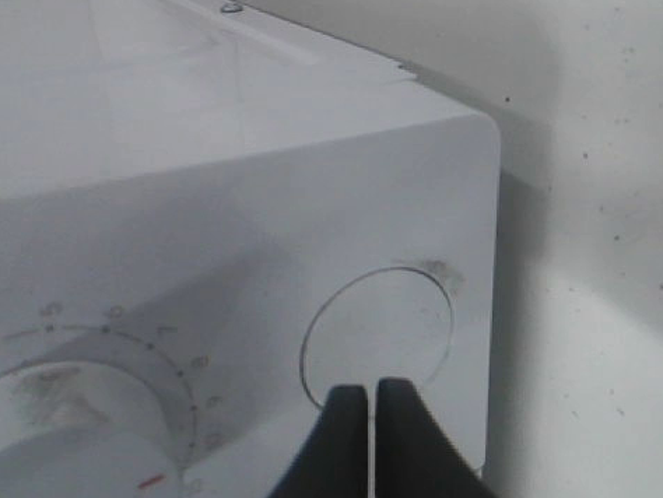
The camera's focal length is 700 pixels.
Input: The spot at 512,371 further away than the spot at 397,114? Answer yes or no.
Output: Yes.
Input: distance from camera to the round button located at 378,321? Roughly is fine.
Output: Approximately 0.14 metres.
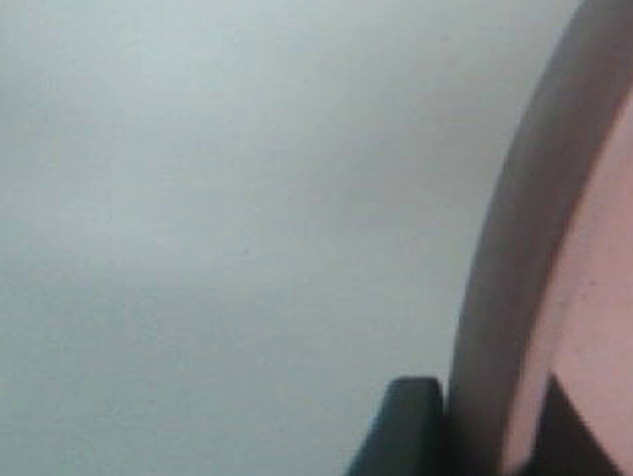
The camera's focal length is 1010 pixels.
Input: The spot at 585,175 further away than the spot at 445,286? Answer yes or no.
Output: No.
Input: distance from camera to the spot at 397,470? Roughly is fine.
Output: Approximately 0.09 metres.
